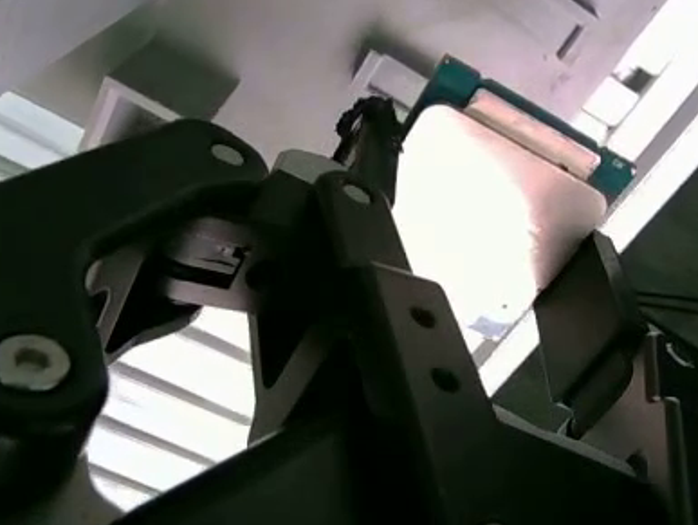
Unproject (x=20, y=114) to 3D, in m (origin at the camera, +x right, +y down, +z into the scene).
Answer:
(-0.125, -0.057, 0.288)

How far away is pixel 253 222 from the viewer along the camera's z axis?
0.351 ft

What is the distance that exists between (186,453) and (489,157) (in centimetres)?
30.0

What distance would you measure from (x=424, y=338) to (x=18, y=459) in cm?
4.4

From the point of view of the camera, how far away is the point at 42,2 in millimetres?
159

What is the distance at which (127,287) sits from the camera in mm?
99

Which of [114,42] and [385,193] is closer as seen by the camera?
[385,193]

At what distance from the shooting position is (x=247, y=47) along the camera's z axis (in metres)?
0.25

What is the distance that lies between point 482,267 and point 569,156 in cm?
3.0

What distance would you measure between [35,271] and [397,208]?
3.13 inches

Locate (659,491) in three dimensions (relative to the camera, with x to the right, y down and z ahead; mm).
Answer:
(38, 28, 85)

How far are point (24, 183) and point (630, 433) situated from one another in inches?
3.50

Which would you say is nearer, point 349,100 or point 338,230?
point 338,230

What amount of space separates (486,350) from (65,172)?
0.25 meters

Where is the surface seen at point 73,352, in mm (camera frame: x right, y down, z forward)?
(-26, 9, 72)

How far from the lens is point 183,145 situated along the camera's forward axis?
108 millimetres

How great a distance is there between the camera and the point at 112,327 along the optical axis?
0.10m

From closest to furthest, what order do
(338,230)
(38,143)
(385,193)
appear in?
(338,230)
(385,193)
(38,143)

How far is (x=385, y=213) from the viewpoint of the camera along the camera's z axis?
0.371 ft

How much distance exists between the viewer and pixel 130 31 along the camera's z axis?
256 millimetres

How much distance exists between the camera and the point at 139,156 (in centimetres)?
10.2

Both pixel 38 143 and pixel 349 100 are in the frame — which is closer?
pixel 349 100

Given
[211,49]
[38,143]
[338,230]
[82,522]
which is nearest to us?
[82,522]
